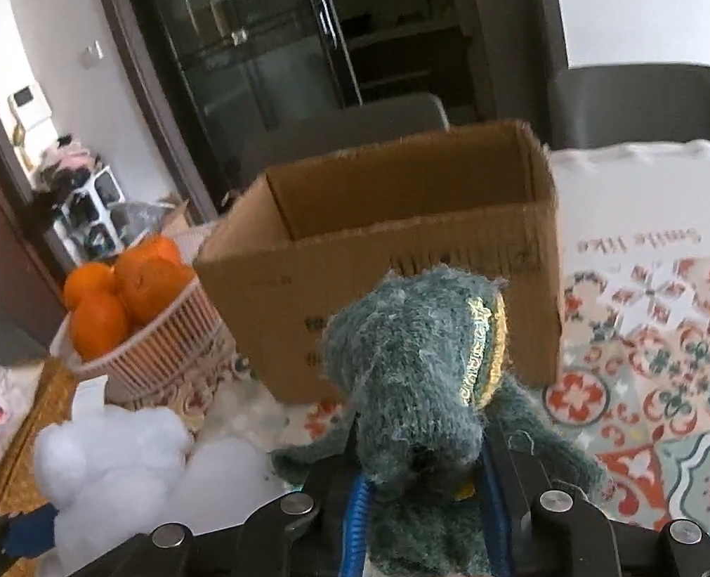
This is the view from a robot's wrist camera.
Which is nearer to us in this shot, the surface at <563, 561> or the surface at <614, 514>? Answer: From the camera's viewpoint, the closer of the surface at <563, 561> and the surface at <614, 514> is the surface at <563, 561>.
Between the surface at <652, 5> and the surface at <58, 242>, how much farther out is the latter? Answer: How much farther the surface at <58, 242> is than the surface at <652, 5> from the camera: 729 mm.
the camera and the surface at <383, 457> less than 50 mm apart? Answer: No
Is the surface at <485, 430> at a shallower depth than the surface at <249, 332>? Answer: Yes
how far away is the surface at <563, 561> from the surface at <485, 430> Answer: A string stretched from the surface at <485, 430> to the surface at <563, 561> would measure 43 mm.
